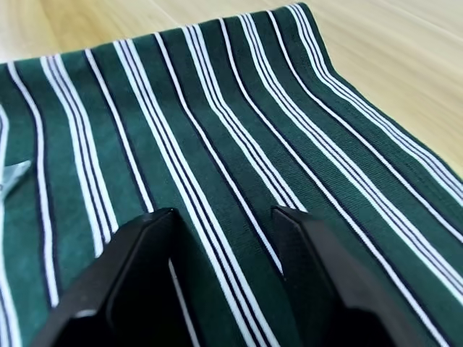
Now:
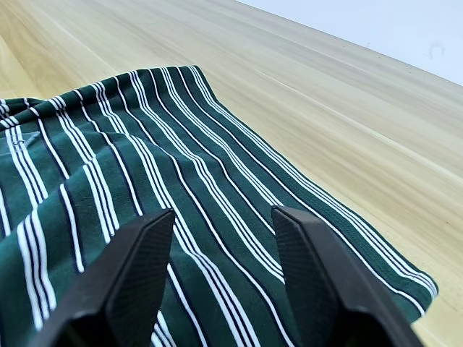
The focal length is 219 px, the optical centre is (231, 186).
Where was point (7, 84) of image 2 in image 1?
[23, 43]
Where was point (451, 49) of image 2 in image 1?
out of view
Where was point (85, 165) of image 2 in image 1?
moved
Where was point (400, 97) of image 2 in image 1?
out of view
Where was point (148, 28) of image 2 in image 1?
out of view
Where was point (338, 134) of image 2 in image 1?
out of view
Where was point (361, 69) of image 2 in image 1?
out of view
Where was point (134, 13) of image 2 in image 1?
out of view
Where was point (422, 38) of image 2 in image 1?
out of view
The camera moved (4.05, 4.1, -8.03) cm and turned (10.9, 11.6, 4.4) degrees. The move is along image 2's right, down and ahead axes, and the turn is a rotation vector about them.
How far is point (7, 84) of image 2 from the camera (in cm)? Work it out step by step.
Match in image 1: (23, 43)
Lens distortion: too large to triangulate
Depth by eye ≈ 21.6 cm
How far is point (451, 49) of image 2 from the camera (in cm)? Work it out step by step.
Match in image 1: out of view, so can't triangulate
Depth by eye ≈ 38.2 cm
